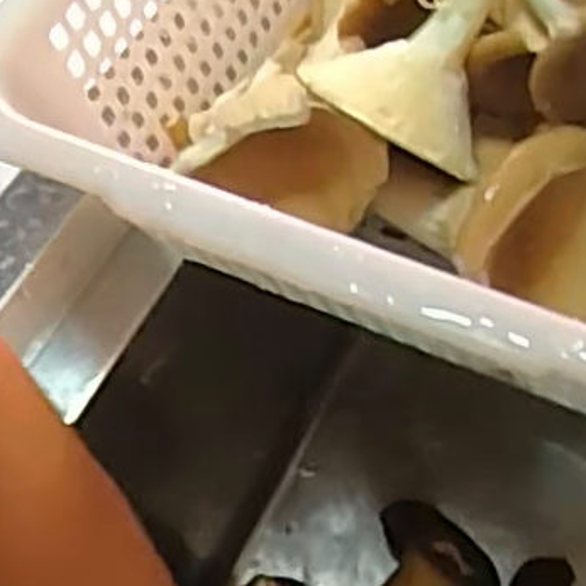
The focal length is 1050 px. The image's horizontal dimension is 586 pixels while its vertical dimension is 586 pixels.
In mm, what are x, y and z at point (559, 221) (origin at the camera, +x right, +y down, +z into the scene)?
(95, -25, 369)

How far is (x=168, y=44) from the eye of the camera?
0.434 m

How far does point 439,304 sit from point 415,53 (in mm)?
128

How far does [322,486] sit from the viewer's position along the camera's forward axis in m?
0.653

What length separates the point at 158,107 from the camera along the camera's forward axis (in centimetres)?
43.7

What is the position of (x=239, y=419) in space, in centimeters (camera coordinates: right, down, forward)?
(-3.6, 8.7, 76.4)

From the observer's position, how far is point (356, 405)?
667mm

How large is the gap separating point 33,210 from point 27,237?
1.3 centimetres

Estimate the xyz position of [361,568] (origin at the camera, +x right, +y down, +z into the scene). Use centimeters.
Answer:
(4.1, 15.7, 63.1)

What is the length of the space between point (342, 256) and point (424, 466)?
1.270ft

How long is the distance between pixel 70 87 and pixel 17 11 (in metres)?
0.038

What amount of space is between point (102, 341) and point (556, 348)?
21.7 centimetres

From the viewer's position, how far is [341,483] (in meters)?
0.652

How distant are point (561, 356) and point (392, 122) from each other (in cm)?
11.8

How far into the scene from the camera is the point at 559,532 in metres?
0.637

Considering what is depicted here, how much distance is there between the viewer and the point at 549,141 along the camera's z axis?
0.348 metres

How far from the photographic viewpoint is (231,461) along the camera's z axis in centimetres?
77.2

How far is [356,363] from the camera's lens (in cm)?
66.1
